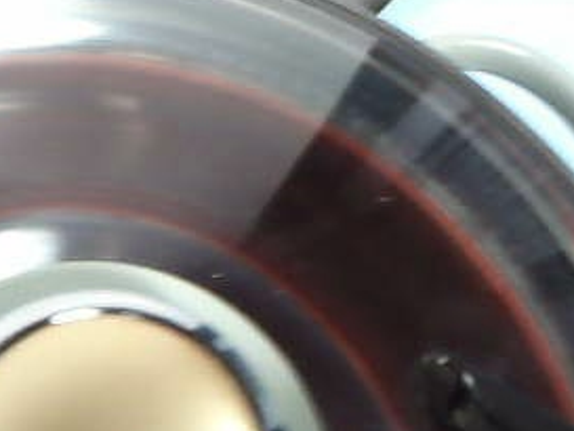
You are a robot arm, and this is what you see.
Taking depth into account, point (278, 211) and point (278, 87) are 29 mm apart.
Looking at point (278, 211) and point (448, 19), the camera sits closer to point (278, 211).
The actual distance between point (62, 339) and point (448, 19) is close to 305 mm.
